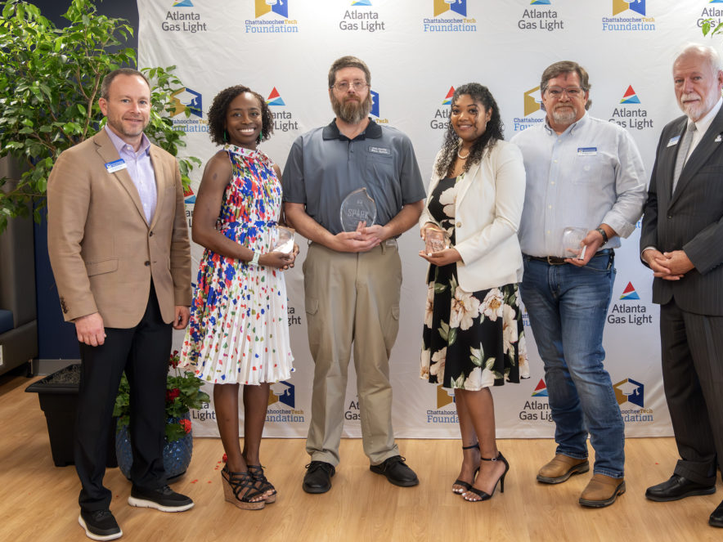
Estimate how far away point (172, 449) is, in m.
3.438
